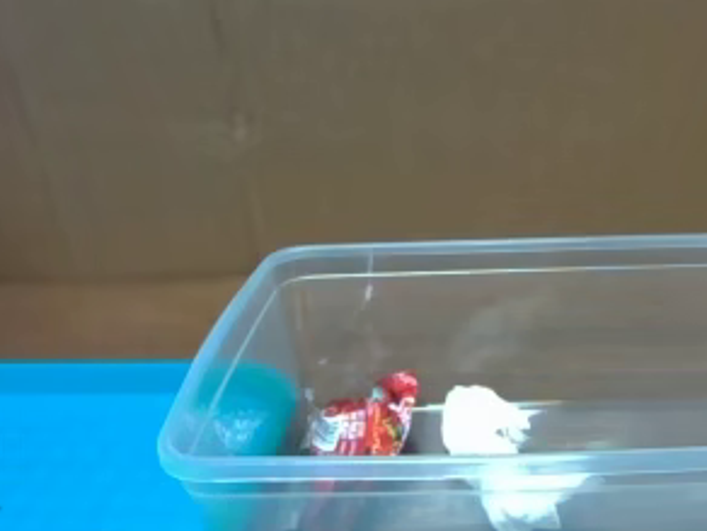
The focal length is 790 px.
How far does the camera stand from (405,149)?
59.5 cm

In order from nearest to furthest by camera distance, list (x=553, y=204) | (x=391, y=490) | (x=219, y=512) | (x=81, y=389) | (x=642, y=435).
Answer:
(x=391, y=490) → (x=219, y=512) → (x=642, y=435) → (x=81, y=389) → (x=553, y=204)

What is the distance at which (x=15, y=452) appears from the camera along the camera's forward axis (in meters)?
0.46

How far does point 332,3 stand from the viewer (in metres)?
0.56

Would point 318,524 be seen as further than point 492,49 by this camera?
No

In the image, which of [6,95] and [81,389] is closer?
[81,389]

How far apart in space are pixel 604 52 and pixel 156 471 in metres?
0.40

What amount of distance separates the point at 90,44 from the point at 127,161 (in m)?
0.09

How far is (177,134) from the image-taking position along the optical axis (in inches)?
24.29

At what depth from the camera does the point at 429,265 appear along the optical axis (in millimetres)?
415

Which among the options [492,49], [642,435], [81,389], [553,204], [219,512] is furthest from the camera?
[553,204]

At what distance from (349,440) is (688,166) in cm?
34.5

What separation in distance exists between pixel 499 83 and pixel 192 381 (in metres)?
0.35

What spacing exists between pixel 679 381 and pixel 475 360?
116 millimetres

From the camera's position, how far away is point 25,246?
26.61 inches

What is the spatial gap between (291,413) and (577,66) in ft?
1.04

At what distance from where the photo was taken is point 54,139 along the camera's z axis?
0.63m

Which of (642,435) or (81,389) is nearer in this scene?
(642,435)

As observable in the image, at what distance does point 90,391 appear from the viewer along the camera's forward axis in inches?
19.78

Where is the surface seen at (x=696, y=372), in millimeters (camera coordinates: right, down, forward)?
(192, 60, 413)

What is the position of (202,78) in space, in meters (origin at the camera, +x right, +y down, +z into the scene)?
(-0.104, -0.132, 0.595)

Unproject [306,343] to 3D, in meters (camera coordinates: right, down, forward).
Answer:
(-0.023, 0.042, 0.433)

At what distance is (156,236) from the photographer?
65.6 centimetres
